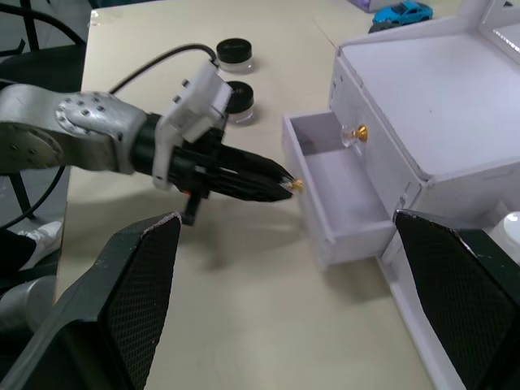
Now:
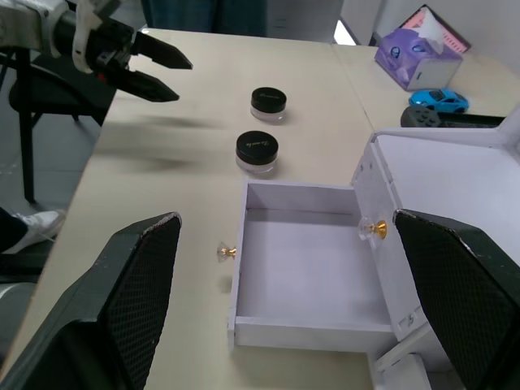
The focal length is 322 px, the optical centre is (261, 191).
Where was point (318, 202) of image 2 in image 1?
[301, 132]
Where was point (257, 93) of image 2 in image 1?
[222, 46]
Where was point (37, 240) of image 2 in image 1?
[49, 252]
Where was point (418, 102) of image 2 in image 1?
[382, 20]
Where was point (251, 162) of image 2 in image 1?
[230, 111]
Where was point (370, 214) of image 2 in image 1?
[349, 122]
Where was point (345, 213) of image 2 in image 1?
[330, 136]
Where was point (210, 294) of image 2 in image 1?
[220, 237]
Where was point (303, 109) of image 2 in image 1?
[270, 53]
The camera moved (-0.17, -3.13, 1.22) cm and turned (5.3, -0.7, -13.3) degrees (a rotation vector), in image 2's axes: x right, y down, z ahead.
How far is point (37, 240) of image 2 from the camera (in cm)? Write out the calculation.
In image 1: (49, 252)
Lens distortion: small
Corrected for the turn = (49, 252) rotated by (-5.3, 0.7, 13.3) degrees = (40, 232)
Parallax in y = 232 - 240 = -8 px, too small to triangulate
Depth by eye ≈ 106.6 cm
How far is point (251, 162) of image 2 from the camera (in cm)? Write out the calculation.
In image 1: (230, 111)
Lens distortion: small
Corrected for the turn = (230, 111) rotated by (-5.3, 0.7, 13.3) degrees = (250, 137)
Parallax in y = 137 - 162 = -25 px
Pixels from centre = 137 - 191 = -54 px
Depth = (focal length · move down - pixels from centre · move ahead) / parallax = (322 · (-3.13) - (-54) · 1.22) / (-25) = (-1007.86 - (-65.88)) / (-25) = -941.98 / (-25) = 37.7 cm
